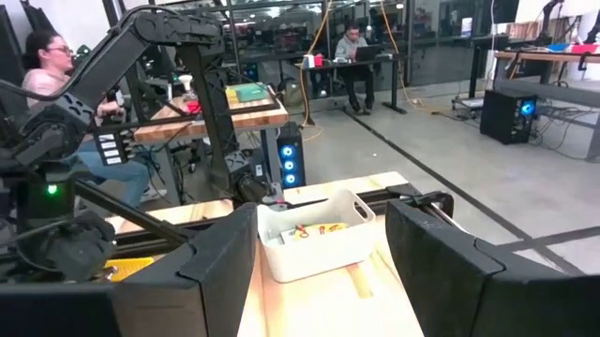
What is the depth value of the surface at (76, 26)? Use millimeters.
approximately 3347 millimeters

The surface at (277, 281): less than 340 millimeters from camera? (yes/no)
no

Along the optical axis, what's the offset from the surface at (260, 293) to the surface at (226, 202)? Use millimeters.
approximately 268 millimeters

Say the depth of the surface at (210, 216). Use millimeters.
approximately 700 millimeters

